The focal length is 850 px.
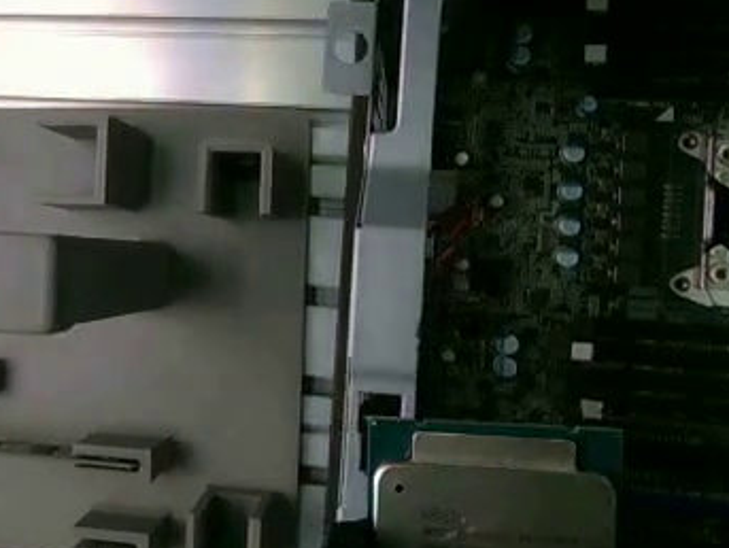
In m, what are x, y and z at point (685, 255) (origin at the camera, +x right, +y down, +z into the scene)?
(0.119, -0.007, 0.333)

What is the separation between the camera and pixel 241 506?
13.58 inches

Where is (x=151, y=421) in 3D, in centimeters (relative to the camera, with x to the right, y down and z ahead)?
(-9.1, 6.3, 35.5)

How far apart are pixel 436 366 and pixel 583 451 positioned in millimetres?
171

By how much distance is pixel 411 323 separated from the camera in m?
0.199

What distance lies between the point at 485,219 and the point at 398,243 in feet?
0.474

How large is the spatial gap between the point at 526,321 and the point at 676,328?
5.5 centimetres

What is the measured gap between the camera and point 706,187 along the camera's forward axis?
331 millimetres

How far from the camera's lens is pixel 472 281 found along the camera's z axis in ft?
1.103

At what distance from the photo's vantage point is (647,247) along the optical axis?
1.093ft

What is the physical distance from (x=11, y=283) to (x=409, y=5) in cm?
13.3

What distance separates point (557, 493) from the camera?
15.7cm

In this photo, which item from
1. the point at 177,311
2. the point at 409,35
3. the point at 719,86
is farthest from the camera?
the point at 177,311

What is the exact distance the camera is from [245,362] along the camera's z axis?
0.352 m

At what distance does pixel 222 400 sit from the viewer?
0.353 meters

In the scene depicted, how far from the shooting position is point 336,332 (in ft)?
1.140

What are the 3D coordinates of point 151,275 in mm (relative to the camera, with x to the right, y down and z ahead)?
(-85, 0, 330)

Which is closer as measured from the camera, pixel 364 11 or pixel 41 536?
pixel 364 11

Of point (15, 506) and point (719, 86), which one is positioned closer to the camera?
point (719, 86)

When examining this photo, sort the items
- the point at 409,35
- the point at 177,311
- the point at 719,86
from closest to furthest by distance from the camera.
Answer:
the point at 409,35 < the point at 719,86 < the point at 177,311

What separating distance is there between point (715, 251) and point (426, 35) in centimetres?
17.4

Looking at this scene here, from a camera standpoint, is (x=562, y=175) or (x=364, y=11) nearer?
(x=364, y=11)

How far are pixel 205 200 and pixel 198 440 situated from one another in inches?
4.14
